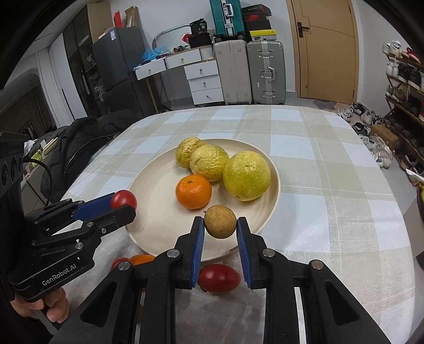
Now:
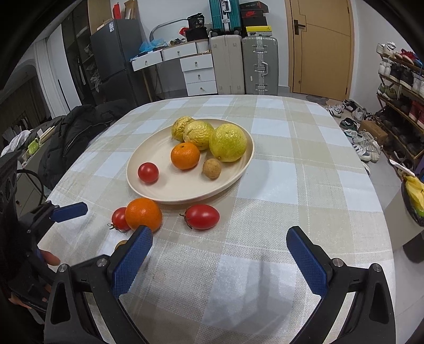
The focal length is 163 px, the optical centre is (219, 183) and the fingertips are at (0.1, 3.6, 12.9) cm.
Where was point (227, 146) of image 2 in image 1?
[247, 184]
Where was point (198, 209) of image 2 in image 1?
[214, 271]
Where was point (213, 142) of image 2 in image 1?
[230, 178]
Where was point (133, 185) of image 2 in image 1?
[131, 233]
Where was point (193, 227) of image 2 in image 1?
[208, 291]
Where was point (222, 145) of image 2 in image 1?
[242, 183]
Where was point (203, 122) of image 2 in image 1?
[214, 147]
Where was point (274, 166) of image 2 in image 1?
[301, 201]
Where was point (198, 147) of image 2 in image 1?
[209, 180]
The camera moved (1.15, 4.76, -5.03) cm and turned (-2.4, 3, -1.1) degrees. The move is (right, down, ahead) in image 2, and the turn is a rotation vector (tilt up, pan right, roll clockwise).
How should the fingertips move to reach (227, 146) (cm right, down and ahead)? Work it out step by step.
In image 1: (247, 184)
Lens distortion: small
With the camera's turn undone = (247, 184) rotated by (2.4, -3, 1.1) degrees = (238, 178)
Disparity in y = 178 - 146 = 32 px
Pixels from centre = 178 - 183 = -5 px
Depth = (focal length · move down - pixels from centre · move ahead) / disparity = (163 · 4.76 - (-5) · (-5.03)) / 32 = (775.88 - 25.15) / 32 = 750.73 / 32 = 23.5 cm
Right of the camera = (x - centre x) · depth / focal length = (227 - 219) · 23.5 / 163 = 1.2 cm
Down from the camera = (y - centre y) · depth / focal length = (146 - 183) · 23.5 / 163 = -5.3 cm
From the fingertips = (right, down, depth) - fingertips = (1.2, -5.3, 23.5) - (0.1, 3.6, 12.9) = (1.1, -8.9, 10.6) cm
Between the fingers? no
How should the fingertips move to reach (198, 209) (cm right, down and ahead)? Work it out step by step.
In image 1: (214, 271)
Lens distortion: too large to triangulate
Depth by eye ≈ 18.9 cm
Right of the camera = (x - centre x) · depth / focal length = (198 - 219) · 18.9 / 163 = -2.4 cm
Down from the camera = (y - centre y) · depth / focal length = (209 - 183) · 18.9 / 163 = 3.0 cm
From the fingertips = (right, down, depth) - fingertips = (-2.4, 3.0, 18.9) - (0.1, 3.6, 12.9) = (-2.5, -0.6, 6.0) cm
Between the fingers? no
